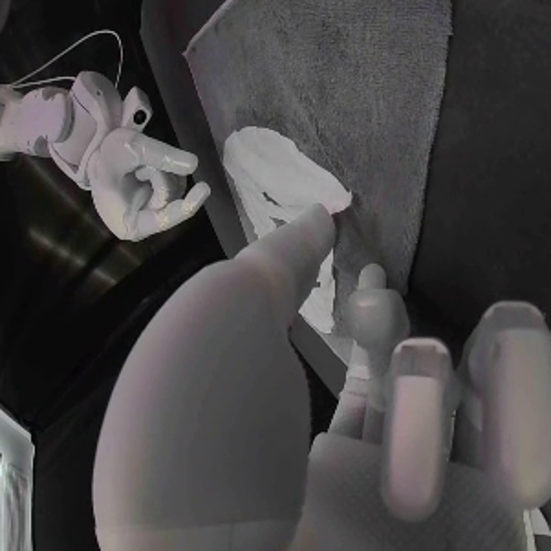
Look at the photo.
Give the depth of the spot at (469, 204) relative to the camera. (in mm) 77 mm.
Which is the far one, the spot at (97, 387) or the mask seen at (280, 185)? The spot at (97, 387).
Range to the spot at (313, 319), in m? 0.297 m.
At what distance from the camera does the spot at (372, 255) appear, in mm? 150 mm.
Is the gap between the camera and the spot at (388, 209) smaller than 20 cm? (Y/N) Y.
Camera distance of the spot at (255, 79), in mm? 176 mm.
